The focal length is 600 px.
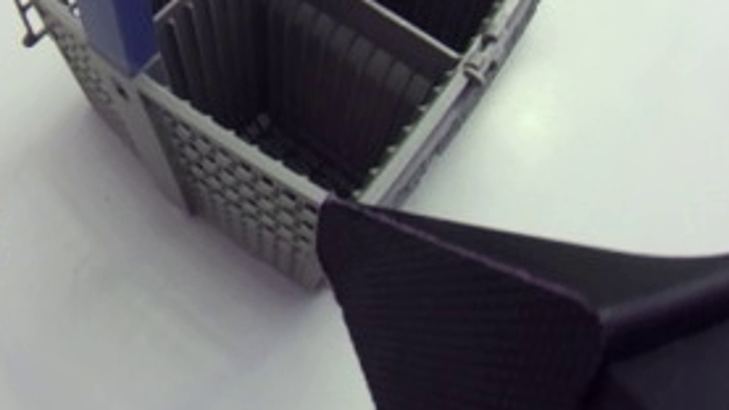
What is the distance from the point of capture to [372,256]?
97 millimetres

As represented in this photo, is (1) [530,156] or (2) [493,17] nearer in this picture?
(2) [493,17]

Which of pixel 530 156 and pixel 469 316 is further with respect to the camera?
pixel 530 156

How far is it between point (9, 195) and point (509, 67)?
0.251m

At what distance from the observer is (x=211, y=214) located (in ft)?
0.746

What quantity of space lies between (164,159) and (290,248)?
0.172ft

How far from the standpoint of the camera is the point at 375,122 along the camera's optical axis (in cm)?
20.7

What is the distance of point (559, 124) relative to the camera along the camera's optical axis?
11.31 inches

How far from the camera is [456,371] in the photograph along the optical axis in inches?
3.07

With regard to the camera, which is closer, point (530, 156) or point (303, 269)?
point (303, 269)

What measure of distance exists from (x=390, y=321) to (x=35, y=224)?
0.671ft

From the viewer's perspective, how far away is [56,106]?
25.5 cm

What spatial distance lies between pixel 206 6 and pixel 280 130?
8.8 cm

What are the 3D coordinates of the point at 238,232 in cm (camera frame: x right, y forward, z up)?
(-4.8, 22.9, -1.1)

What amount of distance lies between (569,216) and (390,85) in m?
0.132

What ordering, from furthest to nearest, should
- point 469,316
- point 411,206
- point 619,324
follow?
1. point 411,206
2. point 469,316
3. point 619,324

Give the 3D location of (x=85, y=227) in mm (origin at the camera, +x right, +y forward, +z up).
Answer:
(-119, 239, -13)

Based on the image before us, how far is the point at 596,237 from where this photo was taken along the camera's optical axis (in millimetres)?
271

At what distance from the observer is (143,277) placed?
0.236m

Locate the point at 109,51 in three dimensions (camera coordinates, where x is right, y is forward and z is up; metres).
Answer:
(-0.065, 0.139, 0.039)

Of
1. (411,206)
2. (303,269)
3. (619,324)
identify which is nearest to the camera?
(619,324)

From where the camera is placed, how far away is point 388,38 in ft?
0.585
